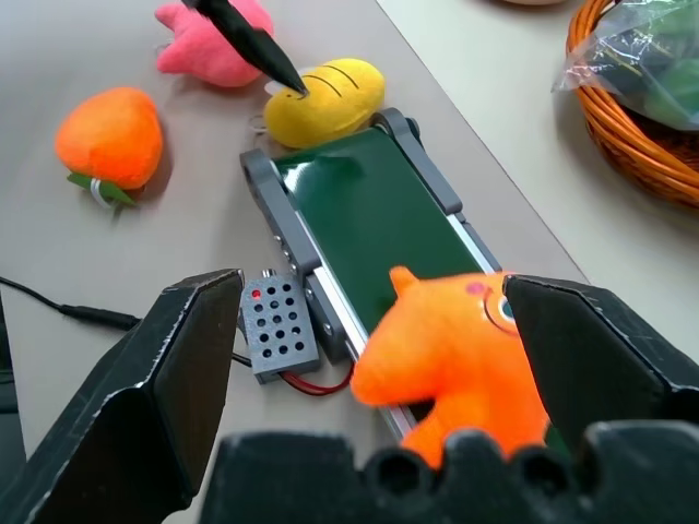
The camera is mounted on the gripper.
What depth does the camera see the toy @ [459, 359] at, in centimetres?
It's about 18.4 centimetres away.

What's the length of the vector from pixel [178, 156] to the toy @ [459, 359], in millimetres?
267 millimetres or so.

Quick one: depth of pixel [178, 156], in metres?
Roughly 0.340 metres.

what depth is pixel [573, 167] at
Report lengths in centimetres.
Maybe 37.8 centimetres.

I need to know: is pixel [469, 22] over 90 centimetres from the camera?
No.

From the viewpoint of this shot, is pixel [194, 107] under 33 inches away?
Yes.

